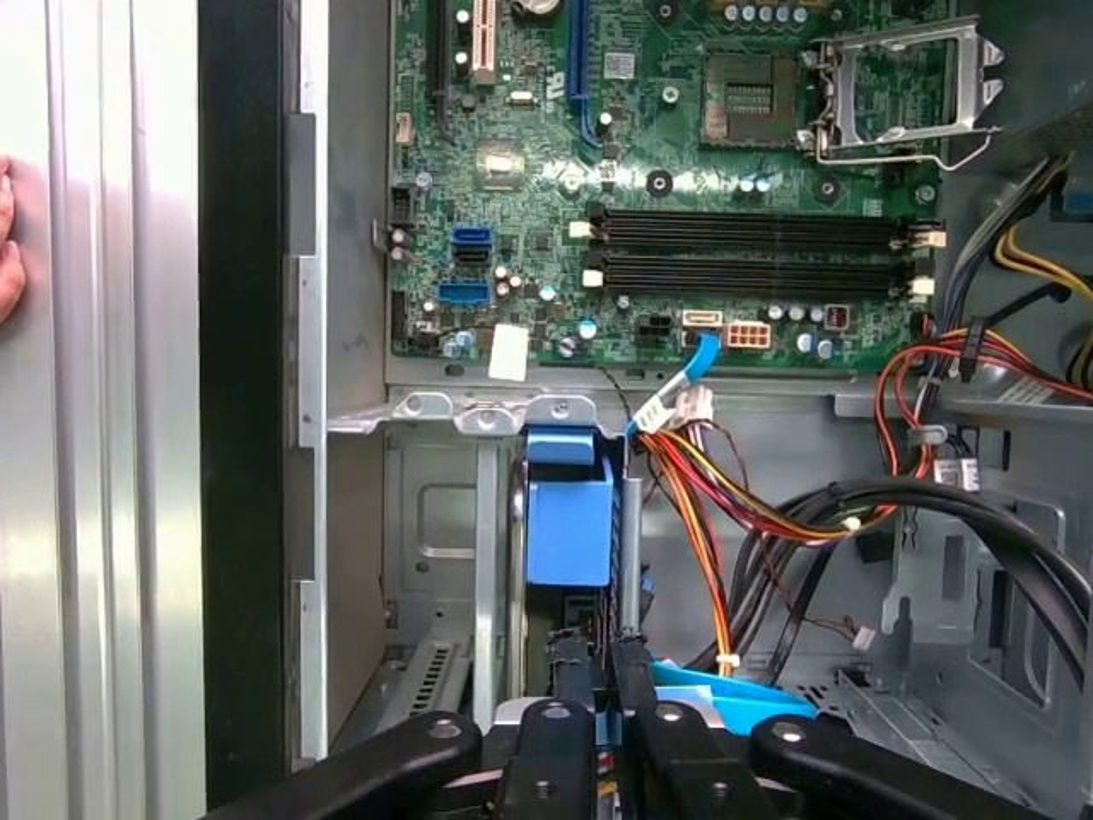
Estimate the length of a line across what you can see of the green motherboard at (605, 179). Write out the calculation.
Physical span ≈ 24.6 cm
Opposite edges: (391, 175), (937, 186)
Apparent span = sqrt((937 - 391)^2 + (186 - 175)^2) = 546 px
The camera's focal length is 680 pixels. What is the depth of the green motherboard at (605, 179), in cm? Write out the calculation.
Depth = focal length * physical span / apparent span = 680 * 24.6 / 546 = 30.6 cm
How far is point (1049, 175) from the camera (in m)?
0.286
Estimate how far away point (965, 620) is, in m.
0.271
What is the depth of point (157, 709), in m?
0.338
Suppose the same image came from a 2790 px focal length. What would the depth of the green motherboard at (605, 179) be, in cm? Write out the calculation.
Depth = focal length * physical span / apparent span = 2790 * 24.6 / 546 = 125.7 cm
